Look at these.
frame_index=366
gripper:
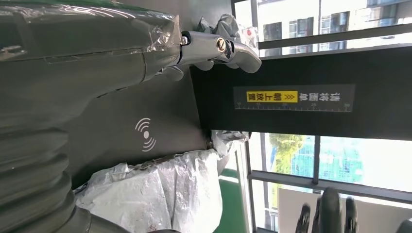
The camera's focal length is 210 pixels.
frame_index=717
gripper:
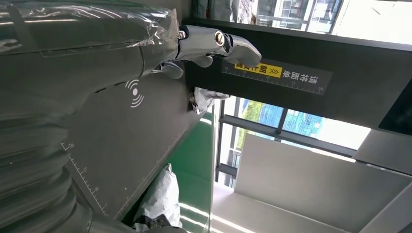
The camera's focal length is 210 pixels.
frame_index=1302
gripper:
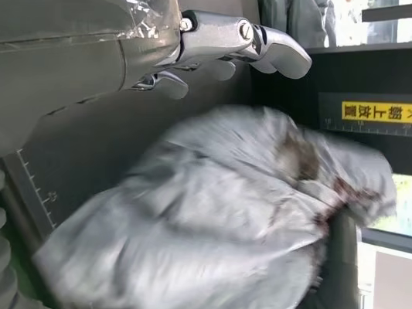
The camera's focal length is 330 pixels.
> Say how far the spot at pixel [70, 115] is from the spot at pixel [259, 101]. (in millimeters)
265
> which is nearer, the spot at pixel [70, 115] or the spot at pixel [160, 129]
spot at pixel [70, 115]
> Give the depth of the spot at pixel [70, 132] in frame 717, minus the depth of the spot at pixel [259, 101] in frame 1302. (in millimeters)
-190
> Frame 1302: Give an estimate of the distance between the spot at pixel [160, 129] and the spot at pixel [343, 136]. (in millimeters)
222
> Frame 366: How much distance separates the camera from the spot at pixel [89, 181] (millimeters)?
244
